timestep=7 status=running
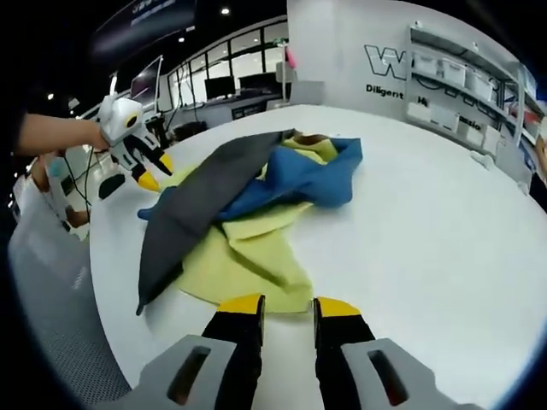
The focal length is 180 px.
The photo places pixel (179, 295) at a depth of thirteen centimetres.
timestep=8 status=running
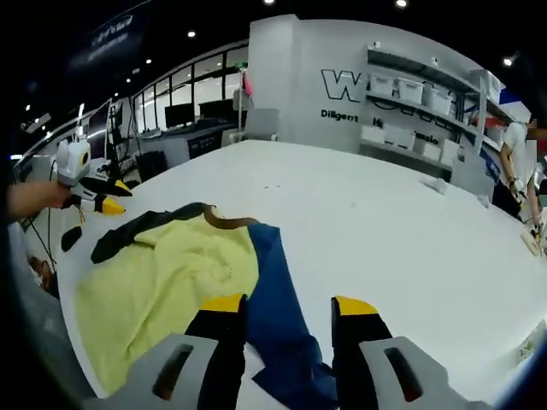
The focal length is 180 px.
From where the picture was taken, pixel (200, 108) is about three hundred fourteen centimetres away.
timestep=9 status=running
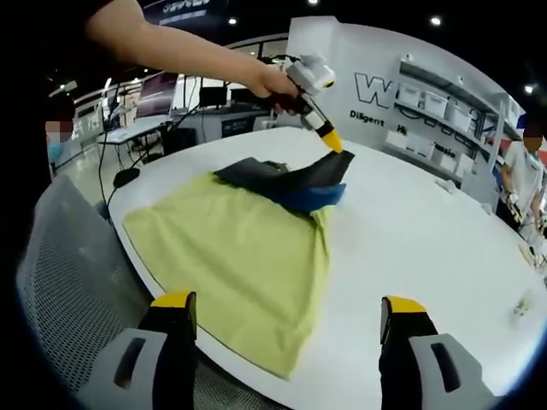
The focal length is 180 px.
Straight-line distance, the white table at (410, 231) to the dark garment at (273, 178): thirty-three centimetres.
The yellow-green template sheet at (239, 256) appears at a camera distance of twenty-three centimetres.
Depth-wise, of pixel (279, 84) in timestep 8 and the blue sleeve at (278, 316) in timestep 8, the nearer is the blue sleeve at (278, 316) in timestep 8.
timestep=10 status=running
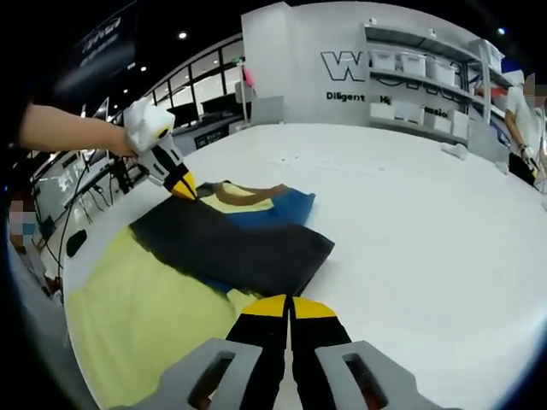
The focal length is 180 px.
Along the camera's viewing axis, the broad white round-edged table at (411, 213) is twenty-two centimetres out.
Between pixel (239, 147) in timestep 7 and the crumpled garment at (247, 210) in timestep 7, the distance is eighteen centimetres.
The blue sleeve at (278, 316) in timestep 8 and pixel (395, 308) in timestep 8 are sixteen centimetres apart.
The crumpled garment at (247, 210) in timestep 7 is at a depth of eighteen centimetres.
